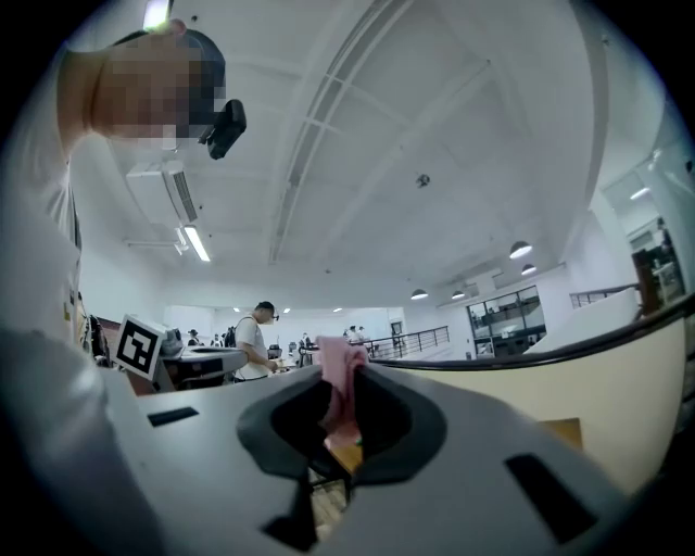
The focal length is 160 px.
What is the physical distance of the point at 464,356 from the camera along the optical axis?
551.3 centimetres

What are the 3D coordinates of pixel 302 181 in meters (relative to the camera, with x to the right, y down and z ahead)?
(-0.678, -1.483, 2.188)

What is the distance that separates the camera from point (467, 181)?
2422 mm

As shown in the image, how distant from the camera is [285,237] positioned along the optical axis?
3441 mm

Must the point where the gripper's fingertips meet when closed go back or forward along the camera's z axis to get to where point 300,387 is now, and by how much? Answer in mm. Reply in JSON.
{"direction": "back", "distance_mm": 40}

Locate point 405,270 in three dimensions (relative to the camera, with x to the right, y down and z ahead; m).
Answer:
(1.981, -0.354, 5.467)

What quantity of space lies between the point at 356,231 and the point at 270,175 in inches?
86.59

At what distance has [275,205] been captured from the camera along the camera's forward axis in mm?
2570

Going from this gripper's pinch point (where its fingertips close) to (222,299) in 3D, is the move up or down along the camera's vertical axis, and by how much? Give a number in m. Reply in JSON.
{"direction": "down", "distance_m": 0.409}

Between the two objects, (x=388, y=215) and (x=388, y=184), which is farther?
(x=388, y=215)

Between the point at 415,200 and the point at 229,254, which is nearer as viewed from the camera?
the point at 415,200

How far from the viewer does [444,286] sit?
6.162 metres

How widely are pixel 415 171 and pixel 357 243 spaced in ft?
7.220

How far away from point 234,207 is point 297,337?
406.4cm

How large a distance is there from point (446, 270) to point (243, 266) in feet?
21.436

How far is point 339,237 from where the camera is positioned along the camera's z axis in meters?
3.892

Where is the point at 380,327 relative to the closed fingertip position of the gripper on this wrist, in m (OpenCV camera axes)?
(1.215, 1.657, 5.789)

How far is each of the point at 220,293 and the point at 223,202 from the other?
96.35 inches

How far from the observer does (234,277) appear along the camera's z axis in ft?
12.744

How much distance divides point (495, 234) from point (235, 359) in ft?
18.373

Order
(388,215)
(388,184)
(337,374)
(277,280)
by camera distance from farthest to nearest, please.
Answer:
(277,280)
(388,215)
(388,184)
(337,374)

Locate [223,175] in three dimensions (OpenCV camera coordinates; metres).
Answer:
(-1.843, -1.567, 1.834)

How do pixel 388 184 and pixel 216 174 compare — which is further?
pixel 388 184

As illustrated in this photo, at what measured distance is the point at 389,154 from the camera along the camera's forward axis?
212.9 centimetres

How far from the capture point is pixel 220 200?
222.8cm

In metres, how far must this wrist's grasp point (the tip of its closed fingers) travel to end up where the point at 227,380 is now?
0.248

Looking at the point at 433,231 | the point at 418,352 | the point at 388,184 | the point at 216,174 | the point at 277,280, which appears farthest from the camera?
the point at 418,352
